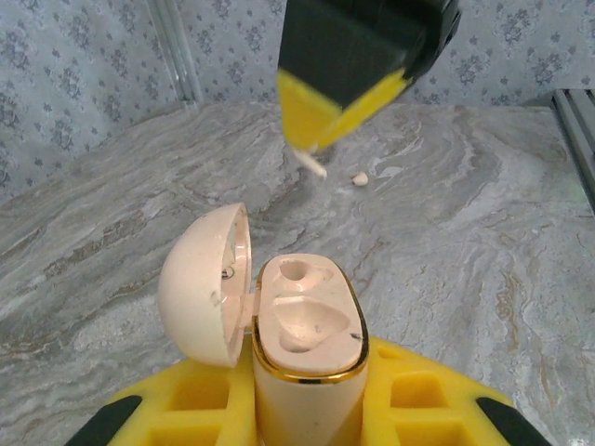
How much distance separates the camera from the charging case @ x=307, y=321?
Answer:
The charging case @ x=307, y=321 has a depth from the camera of 0.070 m.
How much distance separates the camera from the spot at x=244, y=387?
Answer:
The spot at x=244, y=387 has a depth from the camera of 0.066 m.
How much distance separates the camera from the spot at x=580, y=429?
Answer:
The spot at x=580, y=429 has a depth from the camera of 0.210 m.
